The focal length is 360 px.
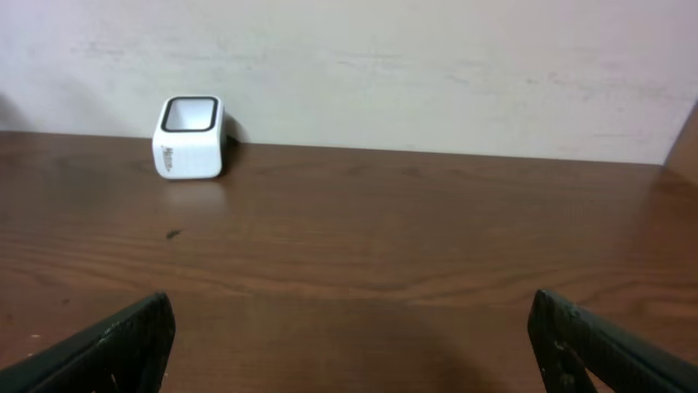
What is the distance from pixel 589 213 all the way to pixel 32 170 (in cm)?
76.8

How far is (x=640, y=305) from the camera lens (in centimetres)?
33.0

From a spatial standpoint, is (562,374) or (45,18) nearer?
(562,374)

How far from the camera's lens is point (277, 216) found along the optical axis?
42.5 cm

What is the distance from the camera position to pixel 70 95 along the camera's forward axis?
0.572m

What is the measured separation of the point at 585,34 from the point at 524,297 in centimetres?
39.9

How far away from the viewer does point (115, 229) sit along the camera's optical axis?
390mm

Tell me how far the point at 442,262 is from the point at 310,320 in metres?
0.152

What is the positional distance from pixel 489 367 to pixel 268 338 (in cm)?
17.2

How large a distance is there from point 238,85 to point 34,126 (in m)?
0.375

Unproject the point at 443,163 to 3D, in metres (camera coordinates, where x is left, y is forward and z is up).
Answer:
(-0.158, 0.575, 0.052)

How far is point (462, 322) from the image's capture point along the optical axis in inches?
11.94

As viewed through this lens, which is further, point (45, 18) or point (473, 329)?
point (45, 18)

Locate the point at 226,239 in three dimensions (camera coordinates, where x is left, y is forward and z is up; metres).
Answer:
(0.130, 0.384, -0.048)

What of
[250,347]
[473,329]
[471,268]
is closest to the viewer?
[250,347]

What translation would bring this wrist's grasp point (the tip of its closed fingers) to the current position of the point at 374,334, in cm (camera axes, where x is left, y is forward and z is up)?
(-2.4, 19.5, -7.9)

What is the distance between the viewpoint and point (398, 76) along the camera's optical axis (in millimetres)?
535

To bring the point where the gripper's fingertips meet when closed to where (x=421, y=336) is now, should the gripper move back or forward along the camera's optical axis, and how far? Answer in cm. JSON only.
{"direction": "forward", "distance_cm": 19.5}

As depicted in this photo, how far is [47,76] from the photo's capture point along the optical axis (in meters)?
0.558

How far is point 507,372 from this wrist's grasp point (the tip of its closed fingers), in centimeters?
23.2

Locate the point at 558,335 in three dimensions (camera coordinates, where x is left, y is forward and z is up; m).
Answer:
(-0.050, 0.083, -0.033)

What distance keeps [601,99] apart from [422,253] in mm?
409

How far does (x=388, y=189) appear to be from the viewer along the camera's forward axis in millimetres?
494

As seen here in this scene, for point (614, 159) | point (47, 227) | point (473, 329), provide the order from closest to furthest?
point (473, 329), point (47, 227), point (614, 159)

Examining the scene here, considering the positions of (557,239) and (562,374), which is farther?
(557,239)

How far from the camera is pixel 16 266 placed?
334 mm

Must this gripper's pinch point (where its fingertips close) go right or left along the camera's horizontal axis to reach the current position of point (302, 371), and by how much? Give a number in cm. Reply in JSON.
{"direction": "left", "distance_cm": 3.1}
